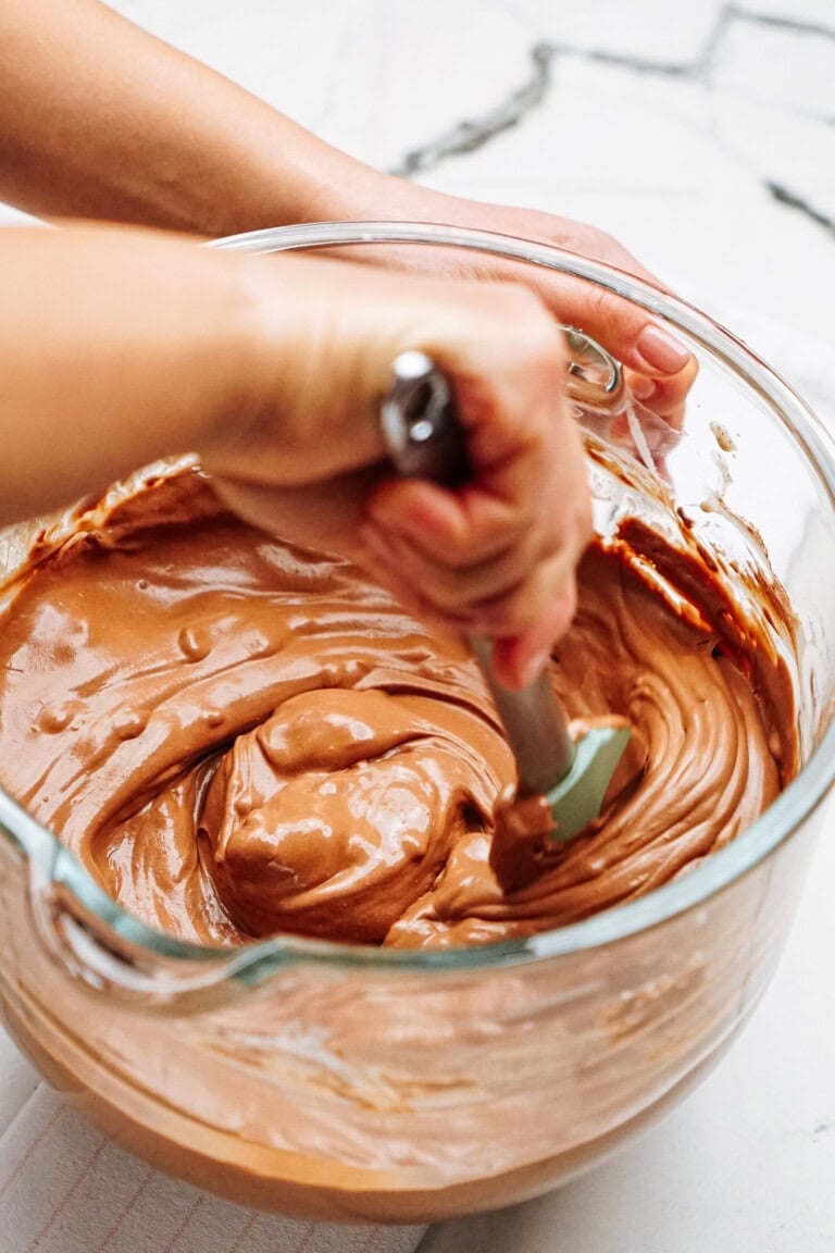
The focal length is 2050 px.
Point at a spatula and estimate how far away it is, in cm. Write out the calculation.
Pixel: (535, 705)
Edges: (396, 359), (584, 825)
Size in pixels = √((584 − 396)² + (825 − 359)²) = 502 px
Real size ≈ 19.0 cm
Depth = focal length × real size / size in pixels = 2050 × 19.0 / 502 = 77.6 cm
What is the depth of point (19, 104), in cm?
99.2
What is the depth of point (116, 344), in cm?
64.8
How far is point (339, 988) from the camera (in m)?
0.655
